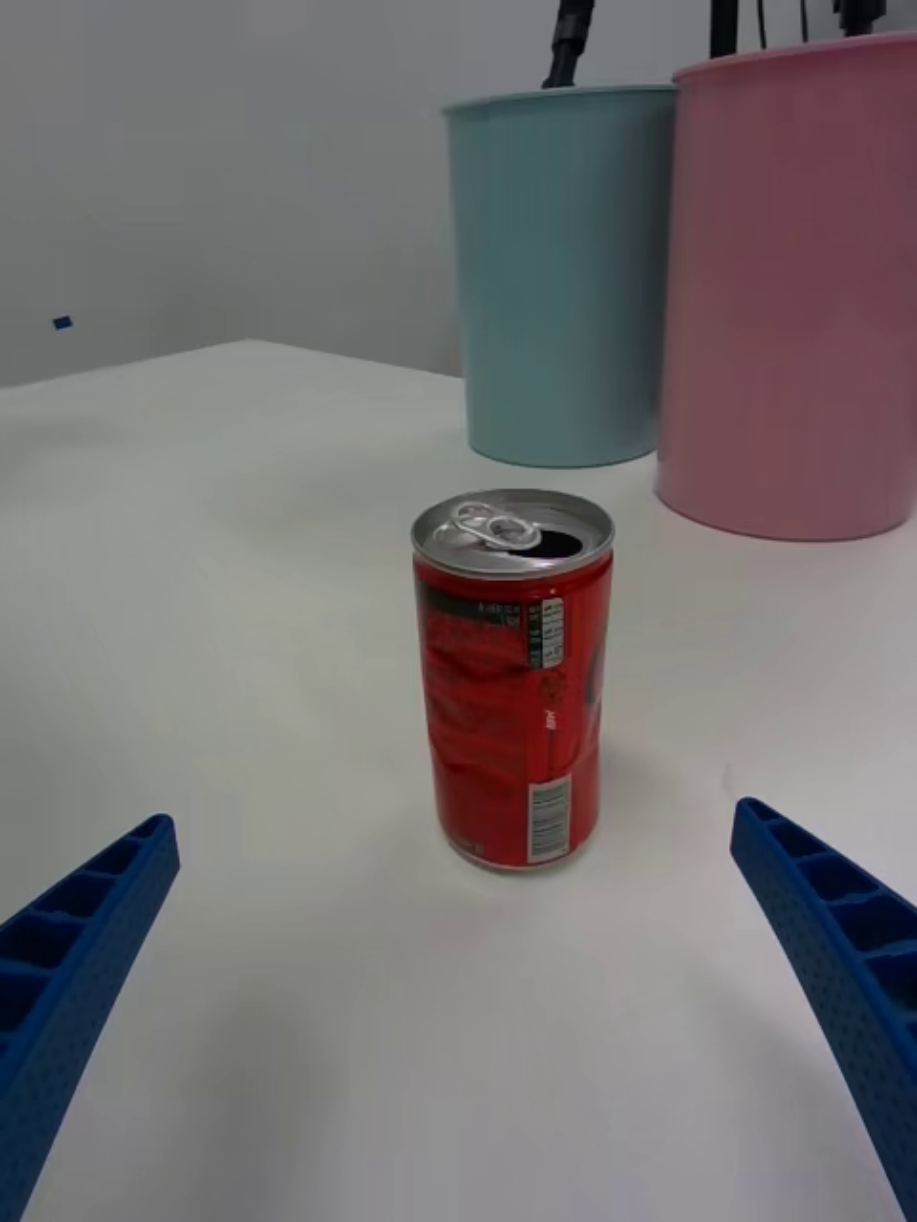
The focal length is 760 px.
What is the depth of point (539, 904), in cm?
21.5
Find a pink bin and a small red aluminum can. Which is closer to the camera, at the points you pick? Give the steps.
Pink bin: pixel (793, 287), depth ≈ 34.6 cm
Small red aluminum can: pixel (514, 684), depth ≈ 18.6 cm
Comparison: 18.6 < 34.6
Closer to the camera: small red aluminum can
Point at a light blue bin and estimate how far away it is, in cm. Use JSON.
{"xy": [558, 275], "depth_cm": 46.1}
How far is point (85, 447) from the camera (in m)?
0.64
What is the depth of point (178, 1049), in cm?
18.4
